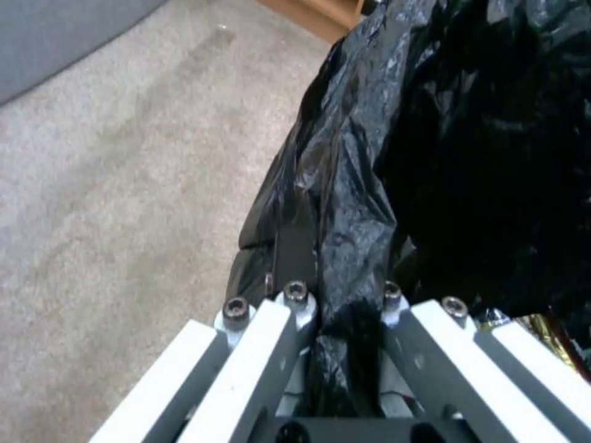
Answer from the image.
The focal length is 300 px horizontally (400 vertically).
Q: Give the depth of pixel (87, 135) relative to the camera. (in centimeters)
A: About 47.6 centimeters.
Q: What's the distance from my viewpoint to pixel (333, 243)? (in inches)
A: About 4.0 inches.
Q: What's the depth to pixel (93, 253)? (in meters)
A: About 0.383 meters.
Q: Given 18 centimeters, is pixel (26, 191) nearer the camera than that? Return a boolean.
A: False
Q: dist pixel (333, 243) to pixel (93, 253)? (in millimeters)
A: About 392 millimeters.
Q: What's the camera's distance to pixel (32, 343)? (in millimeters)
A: About 316 millimeters.
